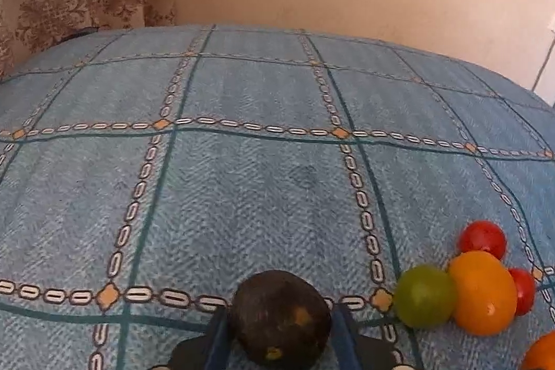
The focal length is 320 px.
Side to side, the width of the dark brown fruit at (280, 321) is about 4 cm.
When the green fruit at (426, 290) and the red tomato at (481, 236) are compared by camera distance, the farther is the red tomato.
The estimated depth of the dark brown fruit at (280, 321) from the camera is 10 cm.
